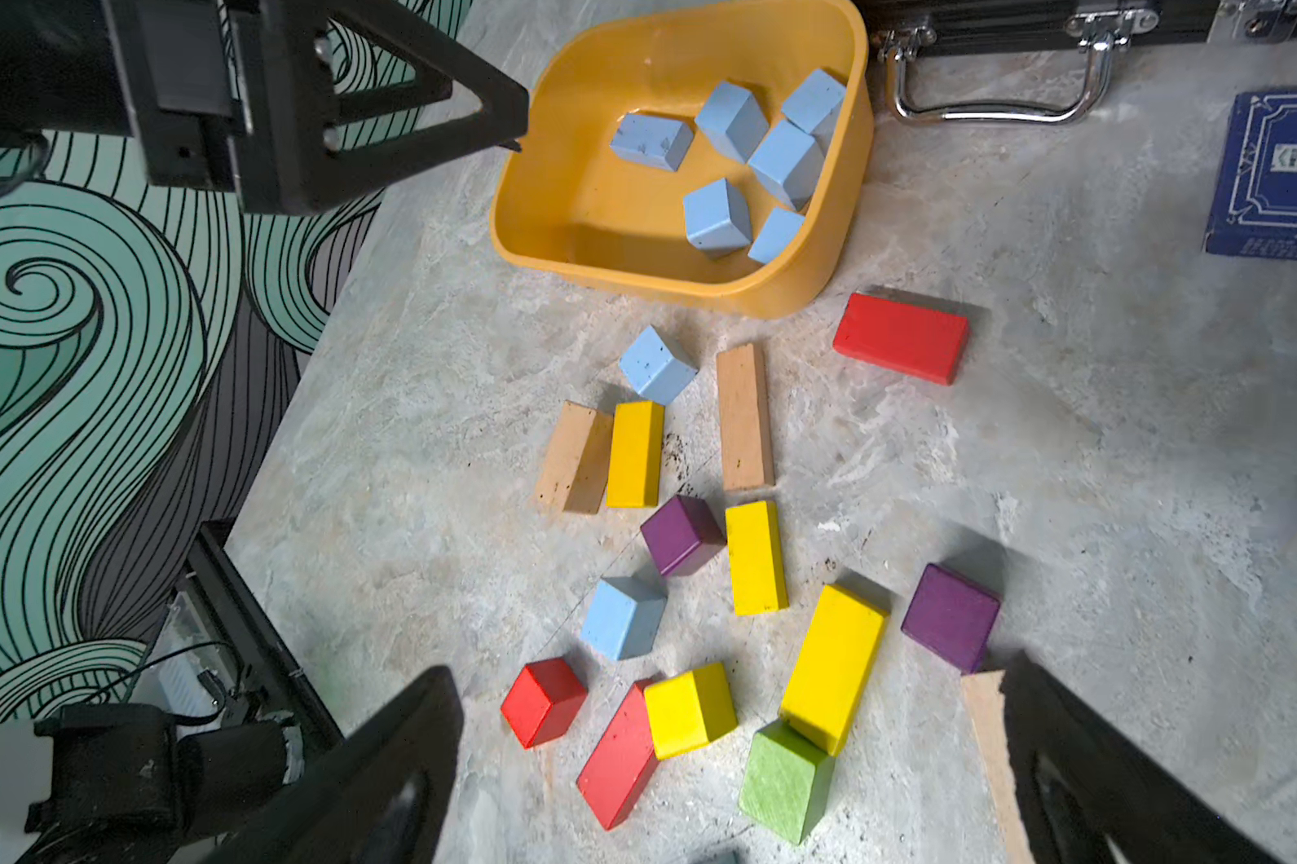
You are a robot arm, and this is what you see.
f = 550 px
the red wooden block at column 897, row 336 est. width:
3.2 centimetres
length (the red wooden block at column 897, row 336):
5.9 centimetres
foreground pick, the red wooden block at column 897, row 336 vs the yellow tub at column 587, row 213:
the red wooden block
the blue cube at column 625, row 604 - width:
3.7 centimetres
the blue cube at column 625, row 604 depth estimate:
28.7 centimetres
